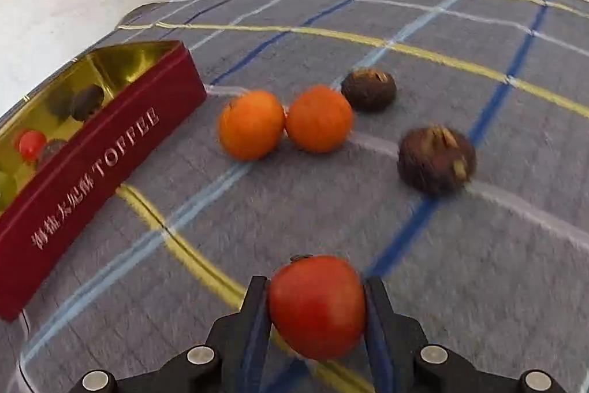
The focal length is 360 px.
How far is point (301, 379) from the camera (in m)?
0.12
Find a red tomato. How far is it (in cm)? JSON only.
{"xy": [318, 306], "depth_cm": 10.2}
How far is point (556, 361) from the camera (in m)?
0.10
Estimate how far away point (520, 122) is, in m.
0.19
